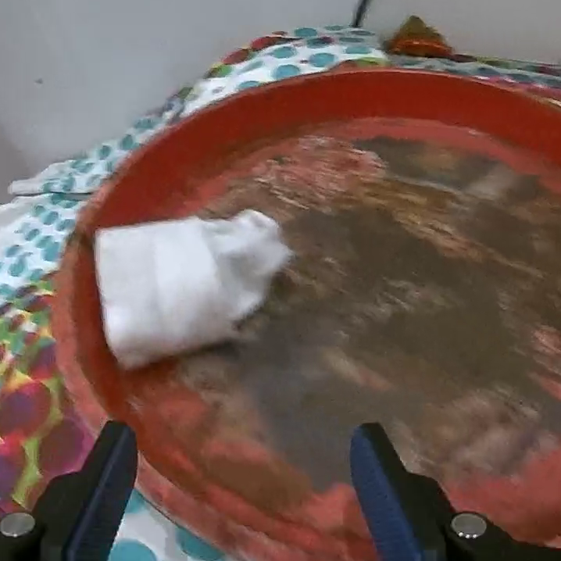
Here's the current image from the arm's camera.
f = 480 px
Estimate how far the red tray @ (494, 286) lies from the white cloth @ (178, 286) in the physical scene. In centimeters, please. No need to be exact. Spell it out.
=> Fifteen centimetres
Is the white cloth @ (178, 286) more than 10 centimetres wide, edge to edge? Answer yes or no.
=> No
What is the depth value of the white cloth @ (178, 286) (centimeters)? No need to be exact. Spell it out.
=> Nineteen centimetres
